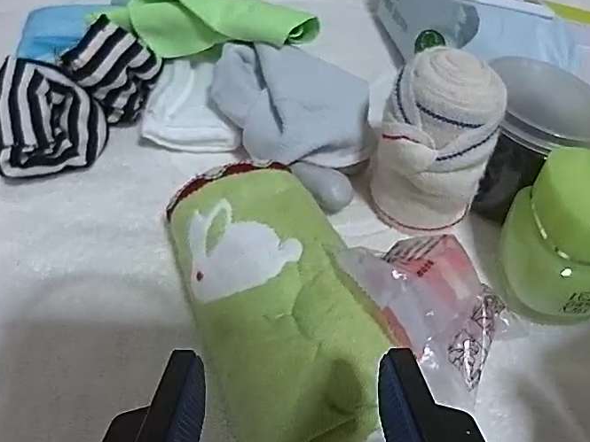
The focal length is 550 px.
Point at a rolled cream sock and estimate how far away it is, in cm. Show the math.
Pixel: (436, 135)
Endpoints: (380, 120), (488, 162)
Apparent size = sqrt((488 - 380)^2 + (162 - 120)^2) = 116 px
Physical size ≈ 4.5 cm
Distance from the camera = focal length * physical size / apparent size = 550 * 4.5 / 116 = 21.3 cm
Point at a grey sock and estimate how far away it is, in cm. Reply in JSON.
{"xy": [289, 109], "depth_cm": 22.3}
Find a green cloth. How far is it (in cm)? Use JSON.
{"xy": [219, 19], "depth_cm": 24.6}
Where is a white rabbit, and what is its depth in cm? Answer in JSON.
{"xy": [245, 256], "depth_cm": 18.3}
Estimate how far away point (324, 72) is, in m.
0.24
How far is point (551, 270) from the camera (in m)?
0.19
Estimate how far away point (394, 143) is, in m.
0.21
